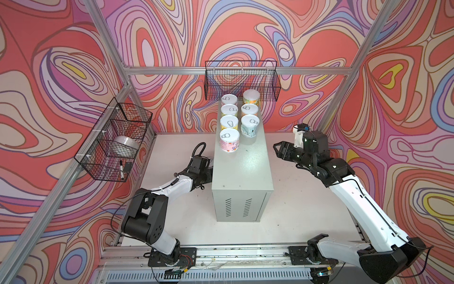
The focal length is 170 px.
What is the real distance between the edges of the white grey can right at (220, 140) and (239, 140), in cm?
7.3
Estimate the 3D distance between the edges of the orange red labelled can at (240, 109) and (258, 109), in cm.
7.6
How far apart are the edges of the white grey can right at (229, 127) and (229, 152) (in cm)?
9.6
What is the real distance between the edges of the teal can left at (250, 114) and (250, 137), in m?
0.102
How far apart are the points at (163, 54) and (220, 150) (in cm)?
60.0
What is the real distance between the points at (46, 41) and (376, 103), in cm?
127.3
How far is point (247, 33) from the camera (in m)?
0.823
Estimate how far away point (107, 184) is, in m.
0.811
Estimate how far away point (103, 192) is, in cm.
78.3
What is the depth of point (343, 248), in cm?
54.3
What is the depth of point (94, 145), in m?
0.676
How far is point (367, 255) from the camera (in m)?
0.449
